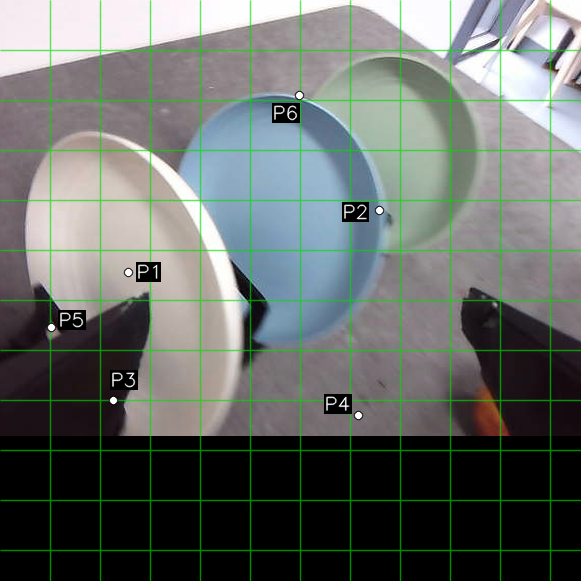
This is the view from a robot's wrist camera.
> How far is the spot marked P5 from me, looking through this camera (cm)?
34.8 cm.
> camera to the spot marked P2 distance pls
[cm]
33.0 cm.
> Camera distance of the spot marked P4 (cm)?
7.0 cm.
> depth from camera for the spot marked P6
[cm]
69.1 cm.
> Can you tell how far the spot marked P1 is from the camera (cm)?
33.3 cm.
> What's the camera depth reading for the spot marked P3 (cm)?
9.3 cm.
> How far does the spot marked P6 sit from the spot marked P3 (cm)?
63.9 cm.
